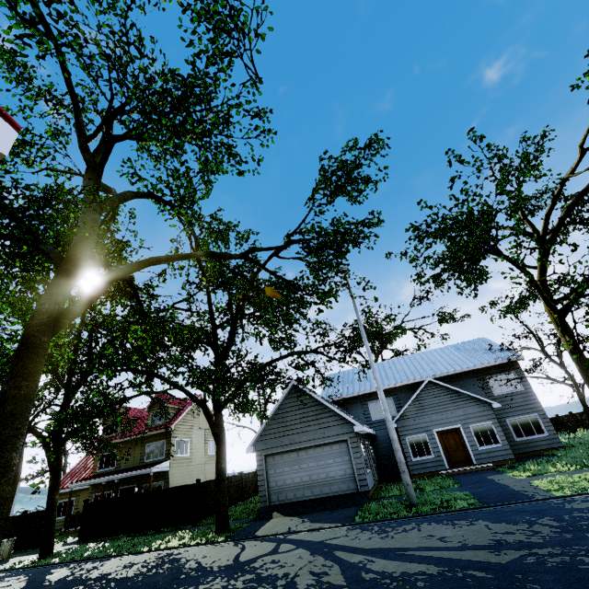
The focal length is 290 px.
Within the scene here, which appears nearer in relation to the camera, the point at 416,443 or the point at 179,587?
the point at 179,587

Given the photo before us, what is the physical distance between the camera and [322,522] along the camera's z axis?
1197cm

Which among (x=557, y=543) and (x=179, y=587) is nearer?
(x=557, y=543)

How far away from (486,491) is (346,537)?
649cm

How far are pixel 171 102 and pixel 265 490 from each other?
61.3 feet

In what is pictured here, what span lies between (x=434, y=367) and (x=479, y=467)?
8.09 metres

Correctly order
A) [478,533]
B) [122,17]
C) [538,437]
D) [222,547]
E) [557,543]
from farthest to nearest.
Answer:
[538,437] > [222,547] > [122,17] > [478,533] > [557,543]

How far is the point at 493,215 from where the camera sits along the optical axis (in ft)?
30.4

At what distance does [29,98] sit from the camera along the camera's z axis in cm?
1214

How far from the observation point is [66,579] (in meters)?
10.5

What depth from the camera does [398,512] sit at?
10.7 meters

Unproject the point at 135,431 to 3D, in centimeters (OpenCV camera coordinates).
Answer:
(-1407, 1211, 2609)

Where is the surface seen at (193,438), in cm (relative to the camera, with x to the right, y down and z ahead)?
(-944, 1349, 2758)

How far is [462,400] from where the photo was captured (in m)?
19.5

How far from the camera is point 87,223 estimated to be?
9.21 metres

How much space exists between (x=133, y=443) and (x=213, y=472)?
26.6 feet

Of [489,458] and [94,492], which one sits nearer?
[489,458]

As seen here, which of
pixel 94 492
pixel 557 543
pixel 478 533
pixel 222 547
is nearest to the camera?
pixel 557 543

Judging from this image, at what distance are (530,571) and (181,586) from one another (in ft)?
26.0

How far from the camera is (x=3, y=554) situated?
56.0ft

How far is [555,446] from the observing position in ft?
63.3

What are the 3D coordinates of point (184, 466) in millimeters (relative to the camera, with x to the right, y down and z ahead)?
(-9493, 14816, 25422)

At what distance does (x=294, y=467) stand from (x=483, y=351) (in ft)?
60.4
